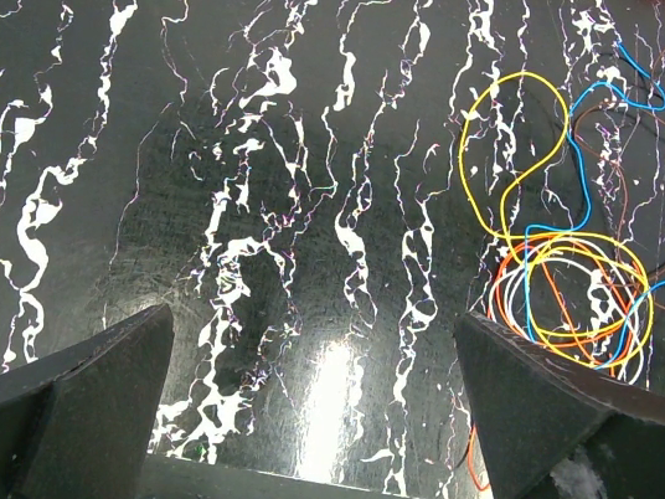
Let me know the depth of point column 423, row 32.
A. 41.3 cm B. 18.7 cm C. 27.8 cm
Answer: A.
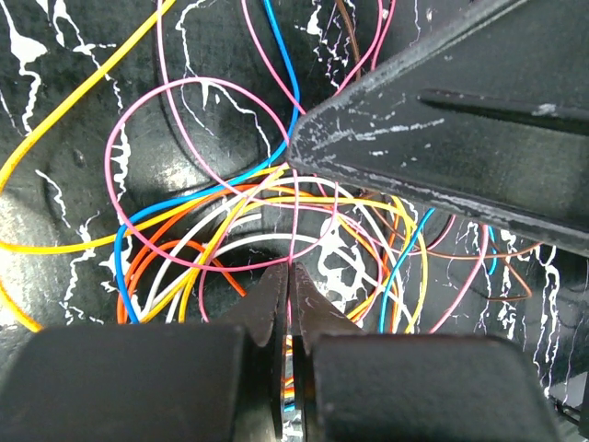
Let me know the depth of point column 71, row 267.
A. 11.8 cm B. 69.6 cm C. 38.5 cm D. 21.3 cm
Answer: A.
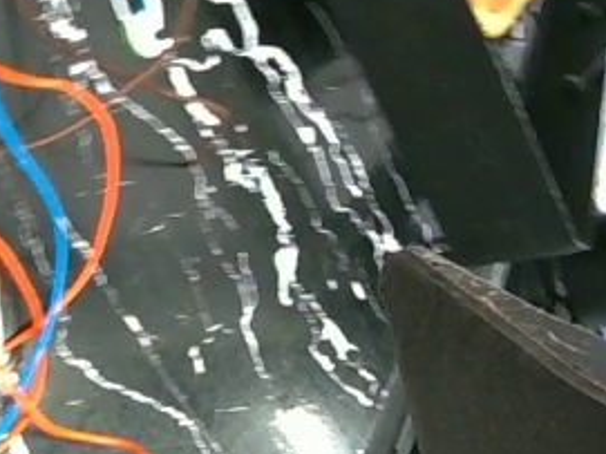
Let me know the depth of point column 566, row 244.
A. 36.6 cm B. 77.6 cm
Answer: A.
